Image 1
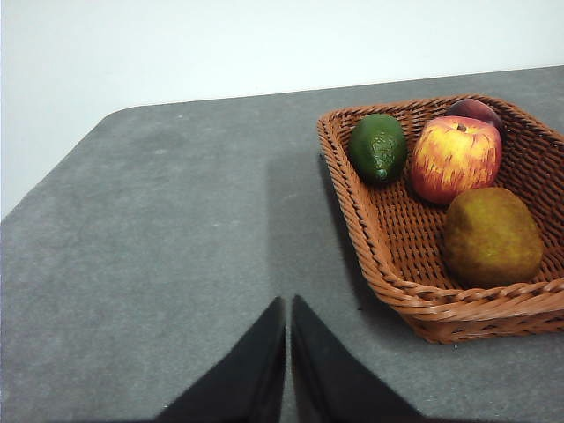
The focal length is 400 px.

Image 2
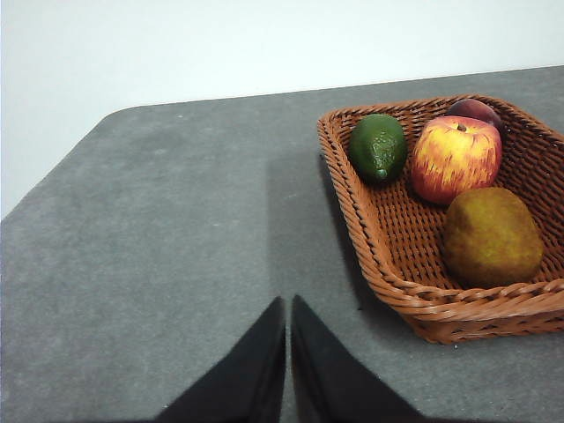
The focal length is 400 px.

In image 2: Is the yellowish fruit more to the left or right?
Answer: right
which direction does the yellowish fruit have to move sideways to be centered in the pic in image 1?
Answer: left
